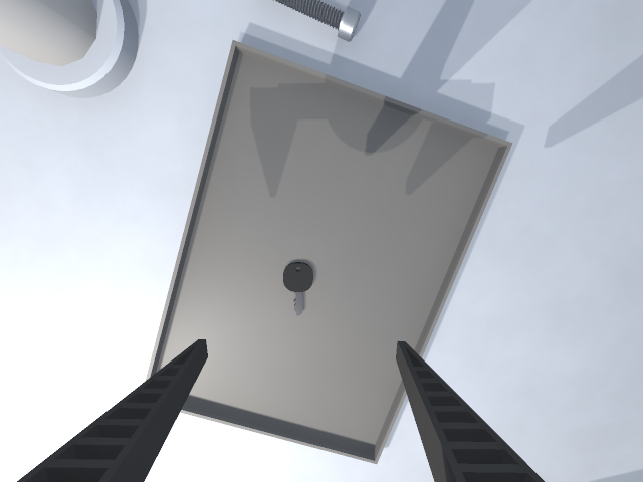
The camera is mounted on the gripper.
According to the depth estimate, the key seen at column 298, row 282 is 25 cm from the camera.
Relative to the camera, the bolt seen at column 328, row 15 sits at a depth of 21 cm.
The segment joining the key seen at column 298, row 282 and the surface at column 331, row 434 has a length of 15 cm.
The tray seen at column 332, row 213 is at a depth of 24 cm.
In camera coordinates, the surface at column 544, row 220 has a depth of 25 cm.
